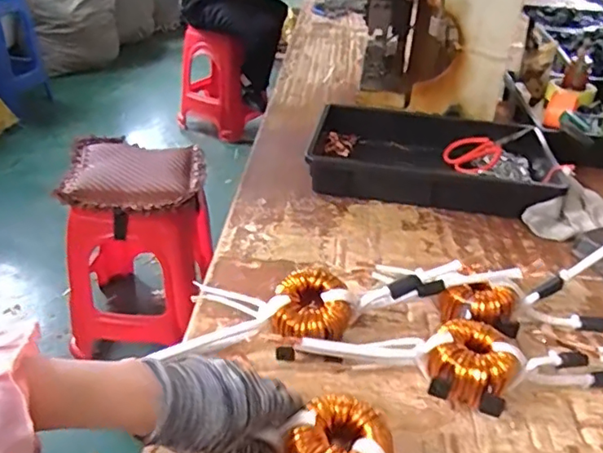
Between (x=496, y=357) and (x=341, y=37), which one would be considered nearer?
(x=496, y=357)

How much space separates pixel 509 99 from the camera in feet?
3.857

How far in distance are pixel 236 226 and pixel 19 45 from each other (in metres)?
2.298

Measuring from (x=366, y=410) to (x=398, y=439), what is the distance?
6.3cm

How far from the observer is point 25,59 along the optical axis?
102.62 inches

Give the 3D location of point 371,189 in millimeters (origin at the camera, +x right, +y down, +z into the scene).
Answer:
(101, -52, 811)

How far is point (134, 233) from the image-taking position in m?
1.304

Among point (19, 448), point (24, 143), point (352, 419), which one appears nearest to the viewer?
point (19, 448)

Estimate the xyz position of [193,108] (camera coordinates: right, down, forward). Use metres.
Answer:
(-0.461, -0.504, 2.440)

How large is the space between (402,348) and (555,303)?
9.22 inches

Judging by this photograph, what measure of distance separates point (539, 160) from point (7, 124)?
2219mm

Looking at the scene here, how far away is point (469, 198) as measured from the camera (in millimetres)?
801

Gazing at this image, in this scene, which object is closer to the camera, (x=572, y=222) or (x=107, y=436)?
(x=572, y=222)

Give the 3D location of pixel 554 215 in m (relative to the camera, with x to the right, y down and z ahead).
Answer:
(0.346, -0.015, 0.766)

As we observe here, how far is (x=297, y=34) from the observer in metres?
1.509

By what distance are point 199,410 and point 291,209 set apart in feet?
1.441

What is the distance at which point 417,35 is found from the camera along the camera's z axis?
1112 millimetres

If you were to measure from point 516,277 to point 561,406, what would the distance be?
0.135 meters

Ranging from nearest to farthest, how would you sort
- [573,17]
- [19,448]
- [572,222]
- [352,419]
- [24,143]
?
[19,448], [352,419], [572,222], [573,17], [24,143]

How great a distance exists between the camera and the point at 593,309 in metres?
0.636

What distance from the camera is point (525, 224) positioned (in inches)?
30.60

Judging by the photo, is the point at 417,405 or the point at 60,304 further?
the point at 60,304

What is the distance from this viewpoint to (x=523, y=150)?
3.033 ft
